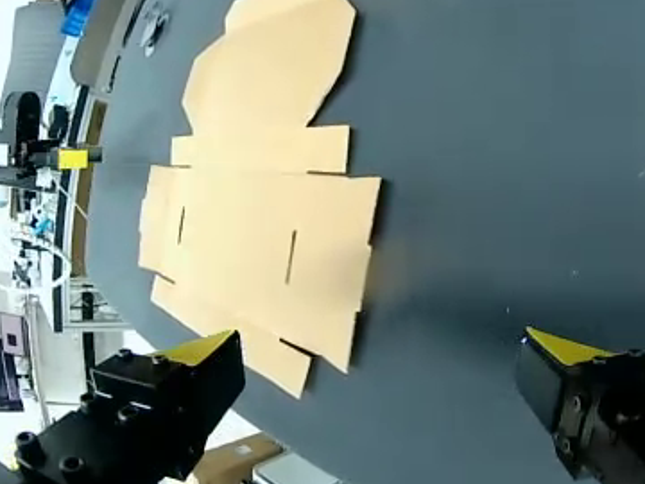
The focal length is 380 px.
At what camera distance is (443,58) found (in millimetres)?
232

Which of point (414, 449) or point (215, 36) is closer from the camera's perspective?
point (414, 449)

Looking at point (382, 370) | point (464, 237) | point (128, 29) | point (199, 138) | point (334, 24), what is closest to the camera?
point (464, 237)

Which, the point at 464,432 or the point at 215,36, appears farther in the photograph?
the point at 215,36

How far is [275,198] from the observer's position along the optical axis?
12.94 inches

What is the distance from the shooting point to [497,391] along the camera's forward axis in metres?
0.20

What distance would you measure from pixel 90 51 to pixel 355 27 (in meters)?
1.83

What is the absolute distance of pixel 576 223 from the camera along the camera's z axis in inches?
6.91

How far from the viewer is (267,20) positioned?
14.43 inches

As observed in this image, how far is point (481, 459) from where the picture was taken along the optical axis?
20.1 centimetres

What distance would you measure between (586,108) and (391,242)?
0.15m

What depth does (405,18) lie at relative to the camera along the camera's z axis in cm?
25.4

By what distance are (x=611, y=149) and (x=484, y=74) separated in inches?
3.83

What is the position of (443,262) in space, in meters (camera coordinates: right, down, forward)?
(0.075, 0.014, 0.228)

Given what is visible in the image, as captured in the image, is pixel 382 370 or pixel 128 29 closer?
pixel 382 370

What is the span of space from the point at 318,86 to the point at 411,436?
28.4cm

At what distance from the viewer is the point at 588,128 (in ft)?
0.56

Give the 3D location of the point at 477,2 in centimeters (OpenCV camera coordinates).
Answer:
(10.6, -17.2, 21.5)

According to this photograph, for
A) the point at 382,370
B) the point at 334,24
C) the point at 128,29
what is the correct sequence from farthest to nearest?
the point at 128,29 → the point at 334,24 → the point at 382,370

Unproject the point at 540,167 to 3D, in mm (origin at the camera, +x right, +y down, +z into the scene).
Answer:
(125, -42, 190)

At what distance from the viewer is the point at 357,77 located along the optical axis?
0.28m

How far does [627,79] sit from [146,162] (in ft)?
1.95
